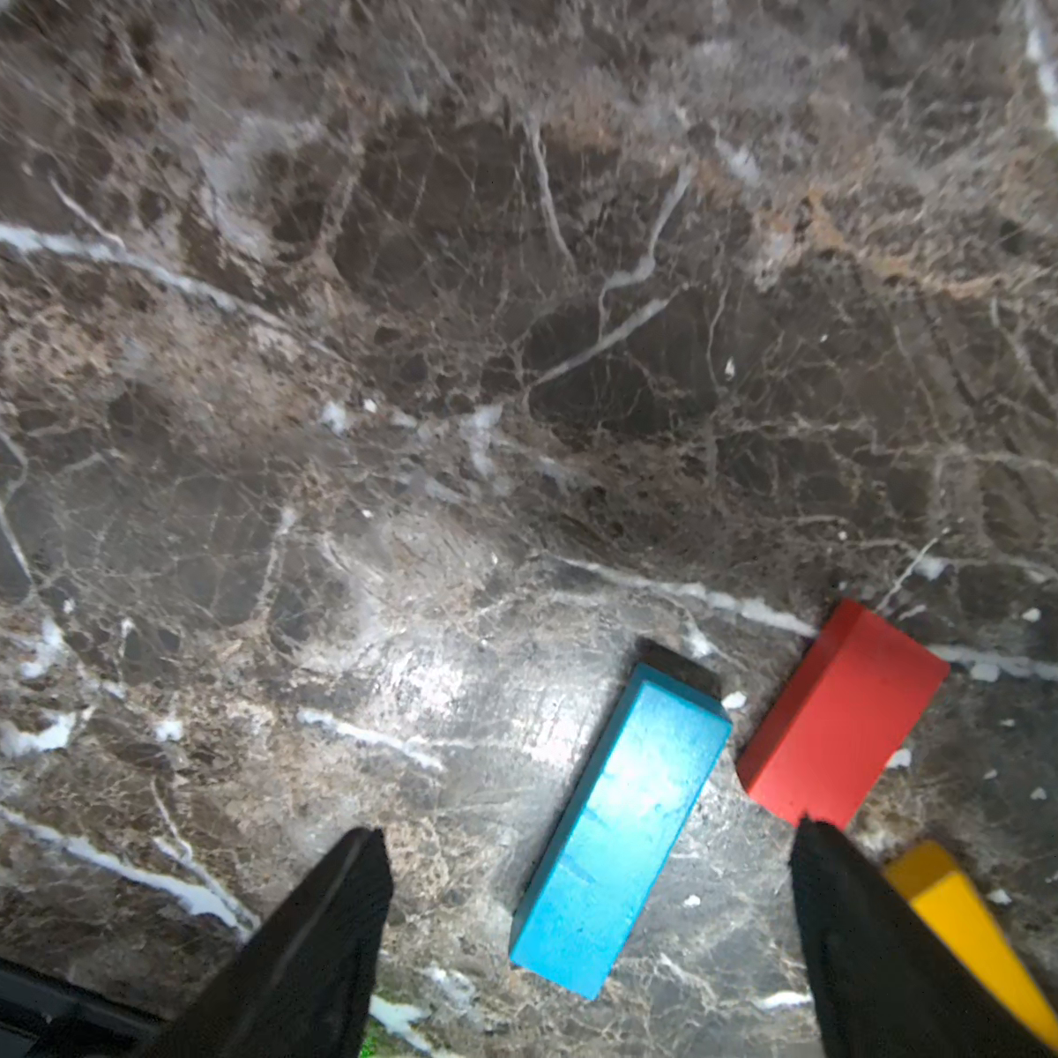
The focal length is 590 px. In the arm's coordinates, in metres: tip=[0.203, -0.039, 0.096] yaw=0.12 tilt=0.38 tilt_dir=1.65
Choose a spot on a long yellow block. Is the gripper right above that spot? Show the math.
Long yellow block: pixel (927, 875)
Spot straight below the gripper: (576, 664)
Error right in the picture ≈ 0.107 m
Error up in the picture ≈ -0.059 m
Picture right, in the arm's axes = (cos(yaw), sin(yaw)) = (cos(0.12), sin(0.12)) = (0.993, 0.120)
Picture up, in the arm's axes = (-sin(yaw), cos(yaw)) = (-0.120, 0.993)
Move = error right · picture right + error up · picture up = 0.107 · (0.993, 0.120) + (-0.059) · (-0.120, 0.993) = (0.113, -0.046) m
Goal = tip + move = (0.203, -0.039) + (0.113, -0.046) = (0.316, -0.085) m
Distance to move = √(0.113² + (-0.046)²) = 0.122 m
Lined up (within 0.02 m)? 0.122 ≥ 0.02, so no
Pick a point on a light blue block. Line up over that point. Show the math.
Light blue block: pixel (662, 740)
Spot straight below the gripper: (576, 664)
Error right in the picture ≈ 0.024 m
Error up in the picture ≈ -0.016 m
Picture right, in the arm's axes = (cos(yaw), sin(yaw)) = (cos(0.12), sin(0.12)) = (0.993, 0.120)
Picture up, in the arm's axes = (-sin(yaw), cos(yaw)) = (-0.120, 0.993)
Move = error right · picture right + error up · picture up = 0.024 · (0.993, 0.120) + (-0.016) · (-0.120, 0.993) = (0.026, -0.013) m
Goal = tip + move = (0.203, -0.039) + (0.026, -0.013) = (0.229, -0.052) m
Distance to move = √(0.026² + (-0.013)²) = 0.029 m
Lined up before the move (within 0.02 m)? 0.029 ≥ 0.02, so no
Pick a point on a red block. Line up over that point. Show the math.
Red block: pixel (845, 714)
Spot straight below the gripper: (576, 664)
Error right in the picture ≈ 0.076 m
Error up in the picture ≈ -0.008 m
Picture right, in the arm's axes = (cos(yaw), sin(yaw)) = (cos(0.12), sin(0.12)) = (0.993, 0.120)
Picture up, in the arm's axes = (-sin(yaw), cos(yaw)) = (-0.120, 0.993)
Move = error right · picture right + error up · picture up = 0.076 · (0.993, 0.120) + (-0.008) · (-0.120, 0.993) = (0.076, 0.001) m
Goal = tip + move = (0.203, -0.039) + (0.076, 0.001) = (0.279, -0.038) m
Distance to move = √(0.076² + 0.001²) = 0.076 m
Lined up before the move (within 0.02 m)? 0.076 ≥ 0.02, so no
